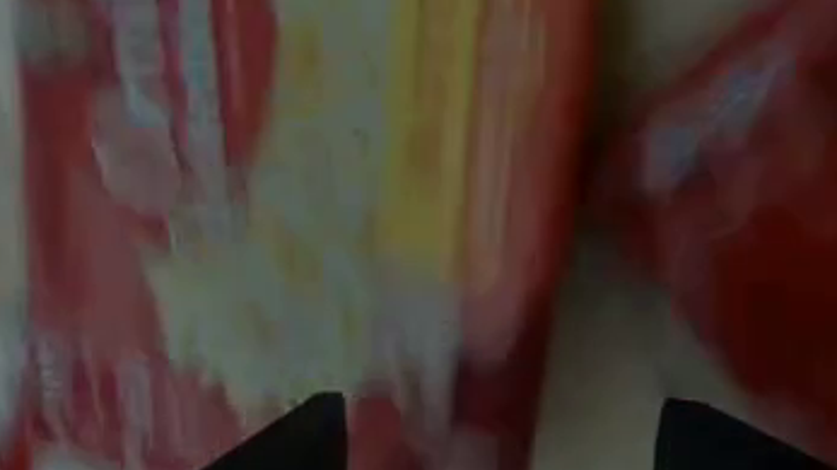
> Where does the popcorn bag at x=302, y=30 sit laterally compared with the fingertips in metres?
Probably 0.03 m to the left.
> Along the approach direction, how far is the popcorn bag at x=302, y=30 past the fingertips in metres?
Close to 0.04 m.
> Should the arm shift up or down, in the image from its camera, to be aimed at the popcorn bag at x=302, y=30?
Up, in the camera frame.
